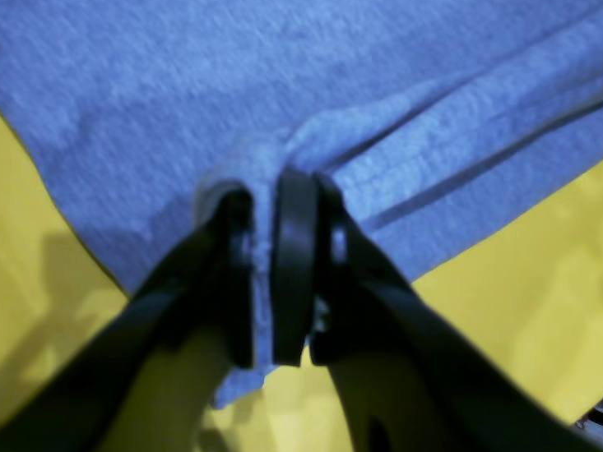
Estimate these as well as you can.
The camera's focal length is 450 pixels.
### What distance is the point at (549, 34) from the camera at?
1: 18.5 in
2: 11.3 in
2

### Quick check: how far is the point at (483, 62) from the point at (549, 34)?
1: 3.9 in
2: 2.1 in
2

### If I drew a straight line from the point at (149, 131) to the point at (17, 71), how long would it be?
1: 2.6 in
2: 10.4 in
3: 6.6 in
4: 4.1 in
1

### If I'm looking through this camera, how far away is the point at (336, 19)?
1: 37.4 in
2: 10.0 in
3: 15.6 in
4: 24.1 in
2

